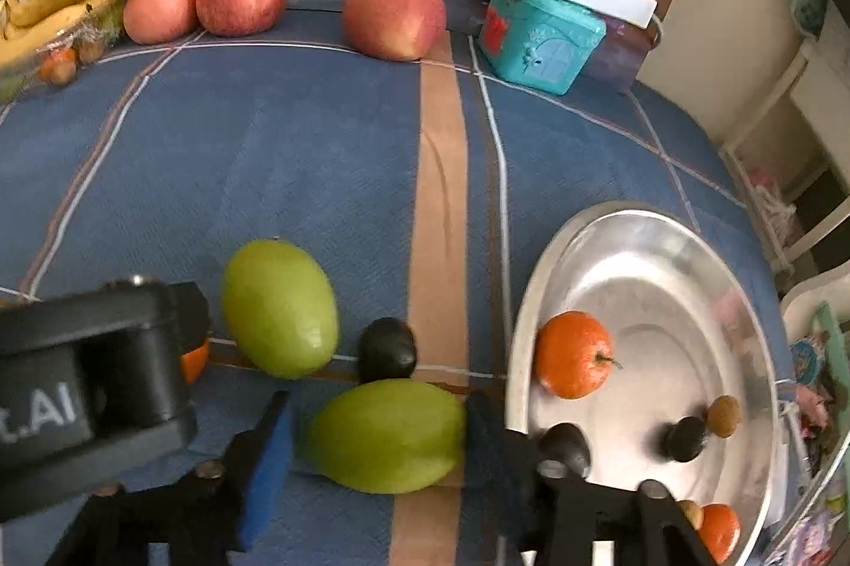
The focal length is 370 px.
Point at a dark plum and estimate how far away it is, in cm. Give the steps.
Location: (388, 349)
Edge pixels: (357, 353), (415, 345)
Size in the image = √((415 − 357)² + (353 − 345)²) = 59 px
True size ≈ 2.1 cm
Depth = focal length × true size / size in the image = 370 × 2.1 / 59 = 13.2 cm
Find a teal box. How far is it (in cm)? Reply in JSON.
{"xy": [540, 37], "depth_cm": 19.8}
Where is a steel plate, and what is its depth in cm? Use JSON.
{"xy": [647, 241], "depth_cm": 17.0}
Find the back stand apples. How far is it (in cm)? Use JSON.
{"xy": [396, 14], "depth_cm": 18.7}
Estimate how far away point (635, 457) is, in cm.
14.1
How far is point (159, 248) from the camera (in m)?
0.149
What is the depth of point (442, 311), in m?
0.156
